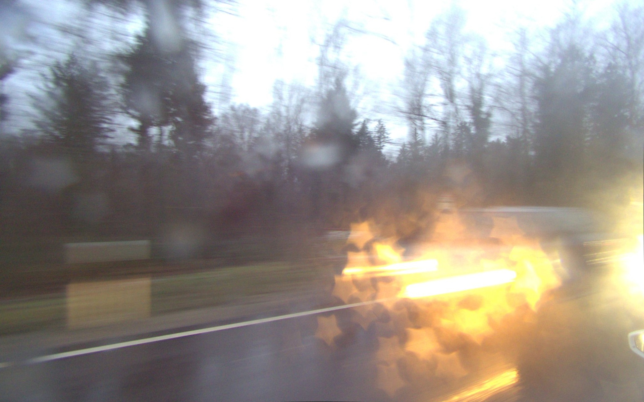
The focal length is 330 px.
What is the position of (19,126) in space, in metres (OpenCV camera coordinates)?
(-10.36, -2.52, 11.23)

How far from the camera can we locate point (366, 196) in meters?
21.8

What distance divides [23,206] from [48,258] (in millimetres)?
9786

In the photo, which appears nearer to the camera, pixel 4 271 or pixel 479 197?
pixel 4 271

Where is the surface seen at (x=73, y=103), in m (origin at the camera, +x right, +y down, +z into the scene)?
(-9.19, -3.50, 12.07)

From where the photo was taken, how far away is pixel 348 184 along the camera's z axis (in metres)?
46.0

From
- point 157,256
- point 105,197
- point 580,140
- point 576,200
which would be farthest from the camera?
point 576,200

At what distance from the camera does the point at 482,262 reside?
4907 mm

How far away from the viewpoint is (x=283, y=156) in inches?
687

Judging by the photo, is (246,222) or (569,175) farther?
(569,175)

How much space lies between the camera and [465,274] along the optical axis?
4.97 m

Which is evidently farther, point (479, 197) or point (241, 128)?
point (479, 197)

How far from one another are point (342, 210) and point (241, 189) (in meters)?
27.8

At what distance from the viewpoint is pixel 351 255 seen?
12.8 metres

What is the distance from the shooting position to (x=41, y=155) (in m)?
11.8

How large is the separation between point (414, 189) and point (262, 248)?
1420 cm

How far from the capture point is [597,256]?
529cm

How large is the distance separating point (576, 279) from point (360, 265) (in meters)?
5.28

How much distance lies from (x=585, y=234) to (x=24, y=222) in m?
18.5

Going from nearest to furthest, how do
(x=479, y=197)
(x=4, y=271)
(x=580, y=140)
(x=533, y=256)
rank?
1. (x=533, y=256)
2. (x=4, y=271)
3. (x=580, y=140)
4. (x=479, y=197)

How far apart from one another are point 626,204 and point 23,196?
140 ft

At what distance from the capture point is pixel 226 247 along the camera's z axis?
32.0ft

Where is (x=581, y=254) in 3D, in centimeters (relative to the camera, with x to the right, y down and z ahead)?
(396, 75, 508)
